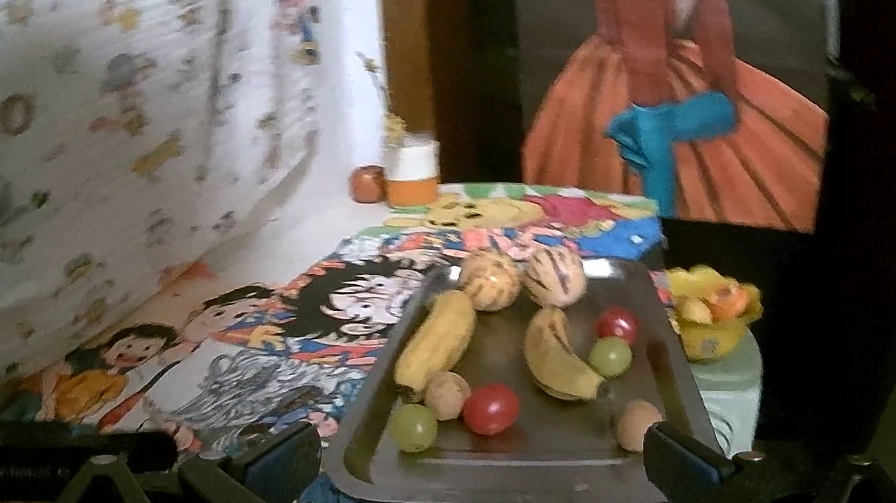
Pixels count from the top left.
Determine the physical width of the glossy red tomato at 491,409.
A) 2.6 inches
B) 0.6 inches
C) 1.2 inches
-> C)
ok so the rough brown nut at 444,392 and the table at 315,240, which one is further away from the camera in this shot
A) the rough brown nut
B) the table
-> B)
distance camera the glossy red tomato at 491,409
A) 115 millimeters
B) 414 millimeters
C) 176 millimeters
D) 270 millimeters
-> D)
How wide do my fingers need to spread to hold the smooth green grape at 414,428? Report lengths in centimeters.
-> 2.8 centimeters
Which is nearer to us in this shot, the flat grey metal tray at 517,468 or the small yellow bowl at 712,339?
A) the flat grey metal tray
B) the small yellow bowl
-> A)
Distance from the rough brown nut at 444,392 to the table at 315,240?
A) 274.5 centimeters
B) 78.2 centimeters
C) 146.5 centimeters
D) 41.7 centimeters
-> D)
